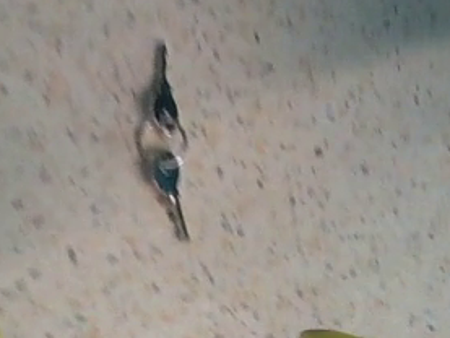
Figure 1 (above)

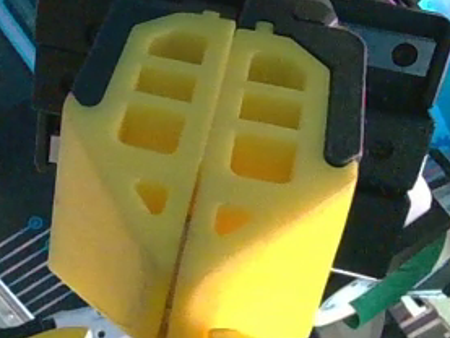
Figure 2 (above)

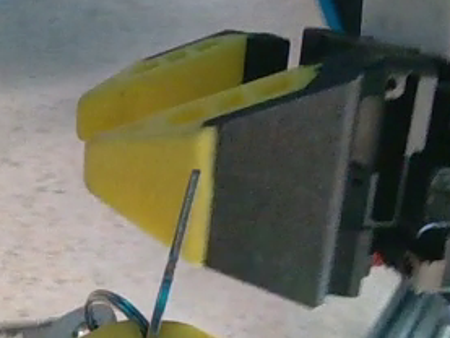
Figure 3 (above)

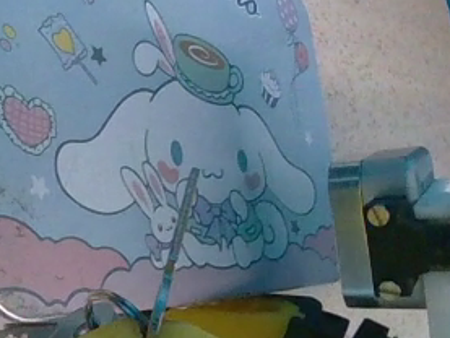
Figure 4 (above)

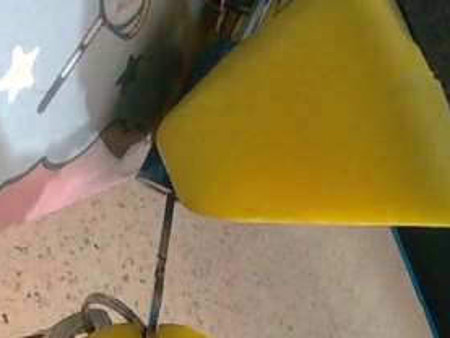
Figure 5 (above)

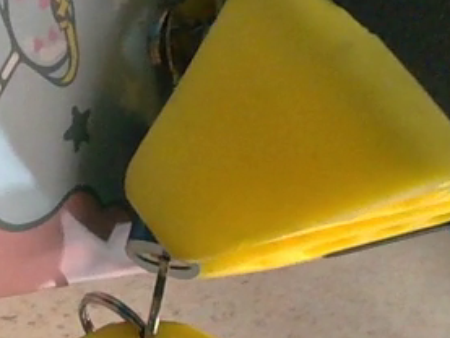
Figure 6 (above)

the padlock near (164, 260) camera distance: 0.094m.
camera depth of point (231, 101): 0.078m.
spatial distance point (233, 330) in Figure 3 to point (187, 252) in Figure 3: 0.293m.
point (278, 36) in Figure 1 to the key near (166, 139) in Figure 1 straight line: 0.064m.
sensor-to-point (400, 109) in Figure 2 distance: 0.165m.
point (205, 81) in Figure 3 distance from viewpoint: 0.215m.
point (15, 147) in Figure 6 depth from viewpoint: 0.072m.
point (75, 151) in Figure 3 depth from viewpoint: 0.352m.
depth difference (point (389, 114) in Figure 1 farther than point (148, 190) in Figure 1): 0.069m.
